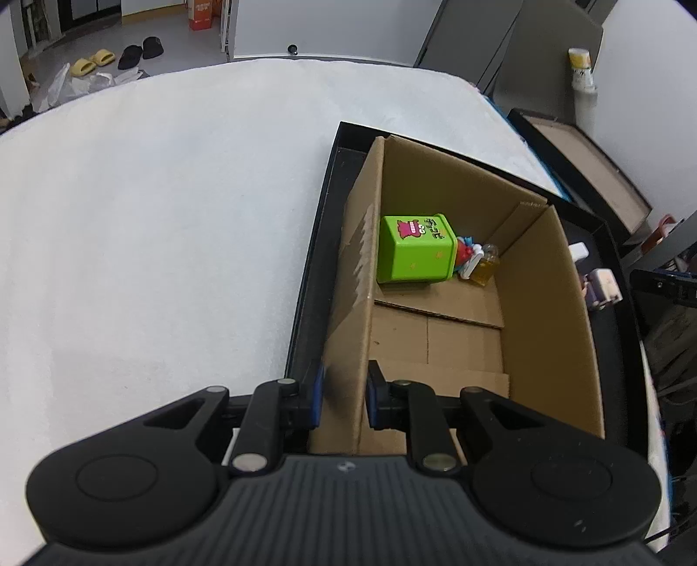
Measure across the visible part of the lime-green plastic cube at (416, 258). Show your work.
Physical size ≈ 4.8 cm
Edges: (415, 216), (418, 282)
Apparent size = sqrt((418 - 415)^2 + (282 - 216)^2) = 66 px
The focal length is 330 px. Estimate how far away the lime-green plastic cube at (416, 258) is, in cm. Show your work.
Depth = focal length * physical size / apparent size = 330 * 4.8 / 66 = 24.0 cm
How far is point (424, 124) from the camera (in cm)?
40.6
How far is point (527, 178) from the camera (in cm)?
40.7
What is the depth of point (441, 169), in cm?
21.1
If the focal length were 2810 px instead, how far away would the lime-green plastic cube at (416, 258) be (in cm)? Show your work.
Depth = focal length * physical size / apparent size = 2810 * 4.8 / 66 = 204.4 cm
